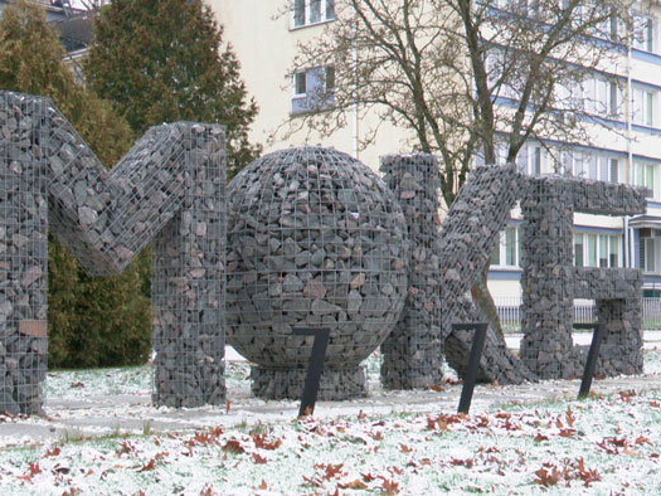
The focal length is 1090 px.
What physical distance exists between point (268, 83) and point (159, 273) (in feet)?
91.1

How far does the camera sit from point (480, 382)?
1275 centimetres

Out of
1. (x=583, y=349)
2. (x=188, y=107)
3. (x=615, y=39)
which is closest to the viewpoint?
(x=583, y=349)

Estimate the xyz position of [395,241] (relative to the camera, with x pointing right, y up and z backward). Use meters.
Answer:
(0.65, 0.07, -10.78)

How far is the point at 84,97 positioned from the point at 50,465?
10.3m

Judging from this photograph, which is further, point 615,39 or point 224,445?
point 615,39

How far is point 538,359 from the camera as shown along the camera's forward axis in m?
13.2

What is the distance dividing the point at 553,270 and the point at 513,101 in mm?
4165

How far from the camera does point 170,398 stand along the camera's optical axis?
32.3 ft

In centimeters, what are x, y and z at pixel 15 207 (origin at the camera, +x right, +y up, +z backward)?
(-260, 34, -897)

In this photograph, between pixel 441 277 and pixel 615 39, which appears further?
pixel 615 39

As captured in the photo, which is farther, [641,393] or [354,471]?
[641,393]

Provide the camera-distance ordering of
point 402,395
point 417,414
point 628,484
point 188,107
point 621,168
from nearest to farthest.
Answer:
point 628,484 < point 417,414 < point 402,395 < point 188,107 < point 621,168

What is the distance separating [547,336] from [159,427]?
621cm

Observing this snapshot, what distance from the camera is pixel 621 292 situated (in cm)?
1405

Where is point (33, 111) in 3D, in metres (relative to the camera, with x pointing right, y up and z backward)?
(-2.51, 1.15, -9.16)

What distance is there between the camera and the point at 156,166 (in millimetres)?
9856

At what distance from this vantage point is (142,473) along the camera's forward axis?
19.6 ft

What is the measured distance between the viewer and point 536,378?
12995mm

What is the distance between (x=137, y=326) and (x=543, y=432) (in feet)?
30.2

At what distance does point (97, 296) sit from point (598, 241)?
93.0 feet

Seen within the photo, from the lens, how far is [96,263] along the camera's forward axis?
9.73 metres

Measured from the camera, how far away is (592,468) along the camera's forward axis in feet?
21.3
